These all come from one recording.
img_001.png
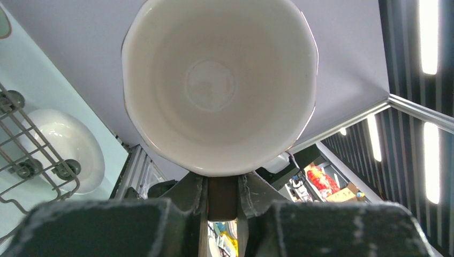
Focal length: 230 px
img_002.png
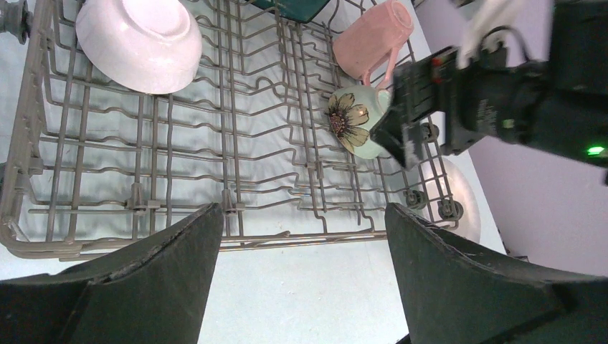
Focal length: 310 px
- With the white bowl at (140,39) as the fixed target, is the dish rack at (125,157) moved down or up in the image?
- Up
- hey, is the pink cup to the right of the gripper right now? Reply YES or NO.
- YES
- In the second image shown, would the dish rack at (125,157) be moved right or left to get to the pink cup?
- Right
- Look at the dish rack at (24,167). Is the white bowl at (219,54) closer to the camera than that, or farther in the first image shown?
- Closer
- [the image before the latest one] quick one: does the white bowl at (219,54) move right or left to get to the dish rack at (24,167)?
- Left
